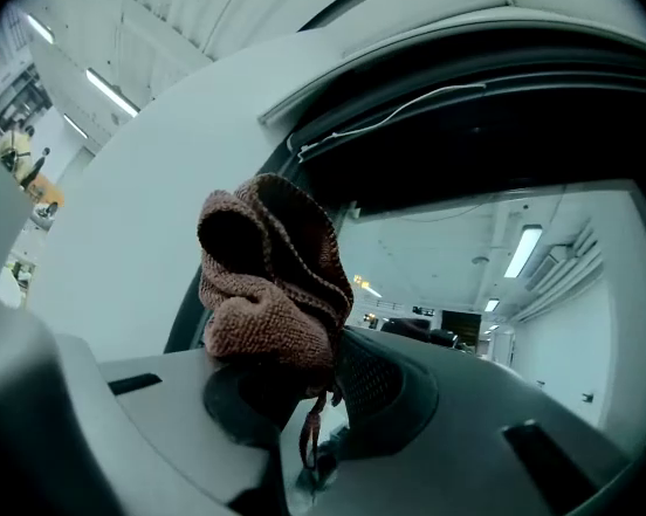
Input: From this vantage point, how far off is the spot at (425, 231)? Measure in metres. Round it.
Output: 2.04 metres
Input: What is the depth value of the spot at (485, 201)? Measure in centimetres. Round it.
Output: 28 centimetres
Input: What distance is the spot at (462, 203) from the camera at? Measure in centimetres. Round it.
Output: 31 centimetres
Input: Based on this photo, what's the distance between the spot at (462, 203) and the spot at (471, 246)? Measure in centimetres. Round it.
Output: 227 centimetres
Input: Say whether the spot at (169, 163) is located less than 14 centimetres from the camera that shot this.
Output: no
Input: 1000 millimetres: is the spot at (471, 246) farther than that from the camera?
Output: yes
